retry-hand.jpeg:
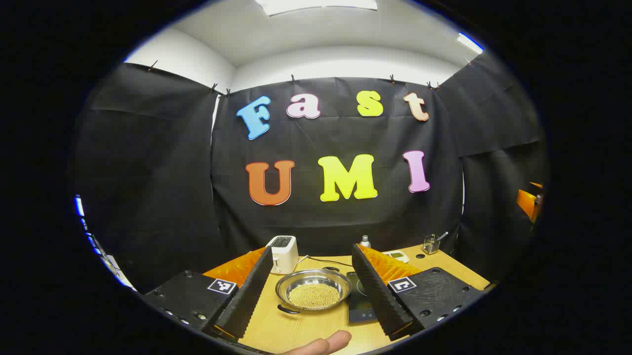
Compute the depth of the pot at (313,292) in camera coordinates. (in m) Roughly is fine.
0.46 metres

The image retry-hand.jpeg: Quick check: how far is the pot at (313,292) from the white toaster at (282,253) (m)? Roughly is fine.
0.23 metres

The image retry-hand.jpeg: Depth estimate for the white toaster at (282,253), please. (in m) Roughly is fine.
0.59 metres

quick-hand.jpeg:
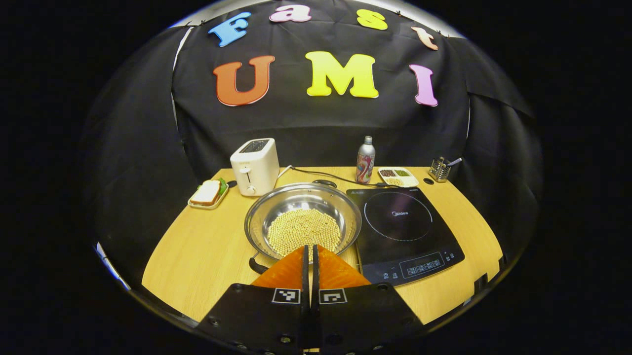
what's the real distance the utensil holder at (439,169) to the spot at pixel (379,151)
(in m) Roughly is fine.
0.34 metres

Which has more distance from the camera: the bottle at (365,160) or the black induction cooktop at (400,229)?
the bottle

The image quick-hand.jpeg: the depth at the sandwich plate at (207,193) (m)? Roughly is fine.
0.46 metres

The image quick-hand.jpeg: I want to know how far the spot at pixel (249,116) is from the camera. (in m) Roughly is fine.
0.64 metres

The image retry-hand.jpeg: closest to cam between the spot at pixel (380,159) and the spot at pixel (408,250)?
the spot at pixel (408,250)

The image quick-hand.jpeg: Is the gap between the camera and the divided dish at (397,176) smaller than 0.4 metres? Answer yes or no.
no

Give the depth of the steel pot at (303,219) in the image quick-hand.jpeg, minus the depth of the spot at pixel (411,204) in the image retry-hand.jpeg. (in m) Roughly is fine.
-0.47 metres

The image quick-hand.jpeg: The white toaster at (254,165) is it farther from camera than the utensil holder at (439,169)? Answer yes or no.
no

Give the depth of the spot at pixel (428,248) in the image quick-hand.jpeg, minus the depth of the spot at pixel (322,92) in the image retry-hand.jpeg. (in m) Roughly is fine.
-0.76 metres

